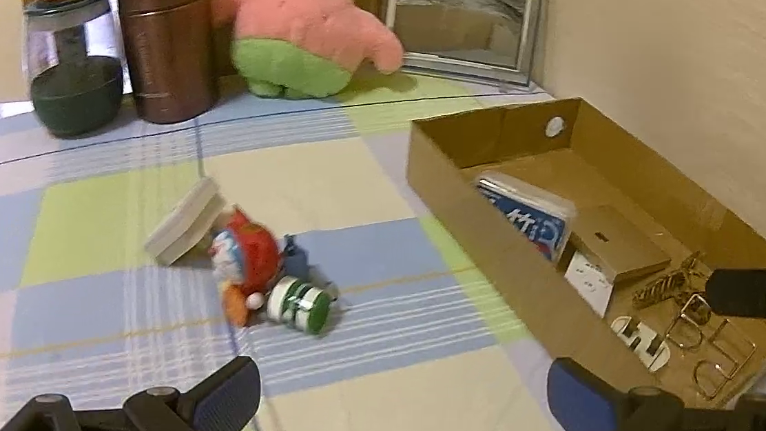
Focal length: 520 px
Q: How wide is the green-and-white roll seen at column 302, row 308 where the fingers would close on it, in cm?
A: About 4 cm.
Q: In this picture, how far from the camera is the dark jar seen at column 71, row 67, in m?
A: About 0.47 m.
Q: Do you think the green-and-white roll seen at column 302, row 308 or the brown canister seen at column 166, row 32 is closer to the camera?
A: The green-and-white roll.
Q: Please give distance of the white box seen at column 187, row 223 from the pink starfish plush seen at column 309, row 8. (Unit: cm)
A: About 30 cm.
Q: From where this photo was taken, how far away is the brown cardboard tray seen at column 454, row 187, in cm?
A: About 40 cm.
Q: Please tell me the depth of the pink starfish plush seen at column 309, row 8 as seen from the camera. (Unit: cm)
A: About 52 cm.
